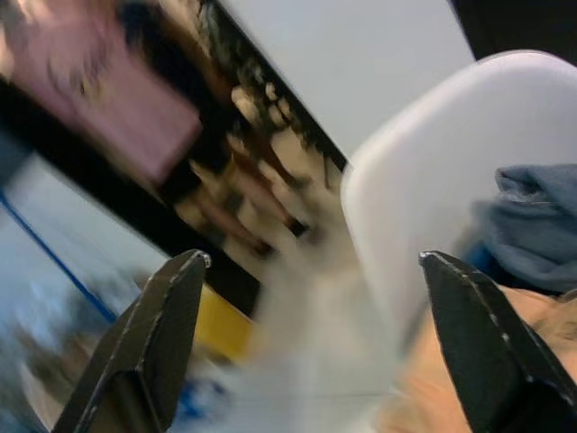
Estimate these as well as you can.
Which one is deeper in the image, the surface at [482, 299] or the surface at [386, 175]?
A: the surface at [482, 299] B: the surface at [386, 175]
B

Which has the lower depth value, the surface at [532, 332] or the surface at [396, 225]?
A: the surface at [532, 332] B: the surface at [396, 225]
A

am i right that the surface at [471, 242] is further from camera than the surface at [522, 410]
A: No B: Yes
B

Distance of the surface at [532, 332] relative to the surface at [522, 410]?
0.6 inches

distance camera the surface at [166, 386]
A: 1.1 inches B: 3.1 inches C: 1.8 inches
B

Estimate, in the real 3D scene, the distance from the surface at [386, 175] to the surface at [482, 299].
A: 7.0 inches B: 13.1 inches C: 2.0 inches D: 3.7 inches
B

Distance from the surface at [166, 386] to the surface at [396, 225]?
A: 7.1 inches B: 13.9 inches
B

